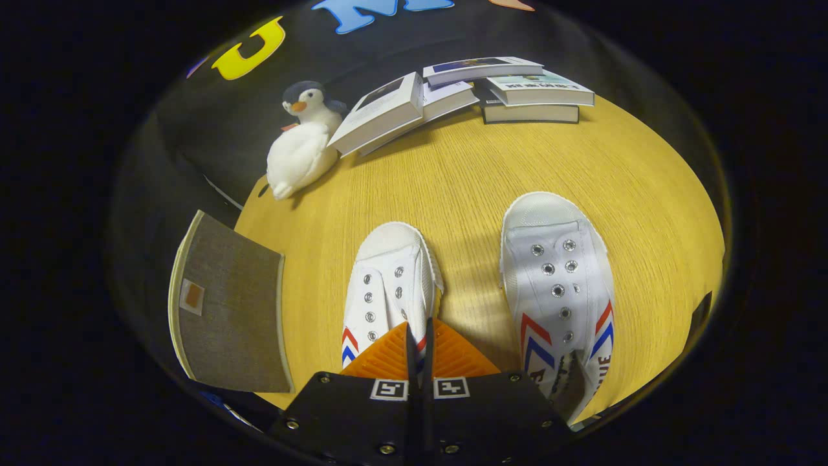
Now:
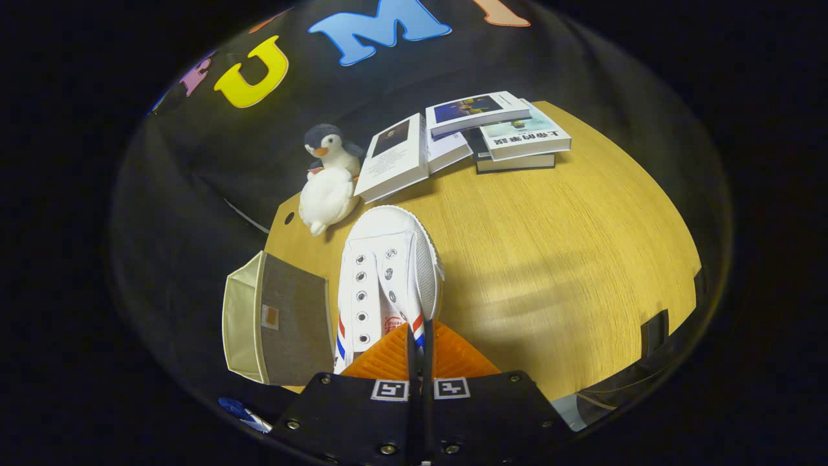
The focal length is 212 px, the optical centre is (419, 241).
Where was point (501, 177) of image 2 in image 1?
[515, 127]
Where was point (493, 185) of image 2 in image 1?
[507, 134]
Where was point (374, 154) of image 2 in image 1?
[359, 108]
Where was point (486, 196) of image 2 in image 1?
[500, 143]
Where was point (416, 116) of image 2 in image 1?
[412, 74]
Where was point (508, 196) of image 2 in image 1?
[528, 144]
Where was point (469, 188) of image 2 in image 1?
[476, 136]
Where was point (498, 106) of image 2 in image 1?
[506, 62]
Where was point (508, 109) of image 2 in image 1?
[518, 64]
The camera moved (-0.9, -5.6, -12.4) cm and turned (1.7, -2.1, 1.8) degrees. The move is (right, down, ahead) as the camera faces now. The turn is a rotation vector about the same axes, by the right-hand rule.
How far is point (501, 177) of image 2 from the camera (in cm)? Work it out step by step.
In image 1: (515, 127)
Lens distortion: too large to triangulate
Depth ≈ 38.4 cm
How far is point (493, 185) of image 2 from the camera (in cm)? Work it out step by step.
In image 1: (507, 134)
Lens distortion: too large to triangulate
Depth ≈ 38.2 cm
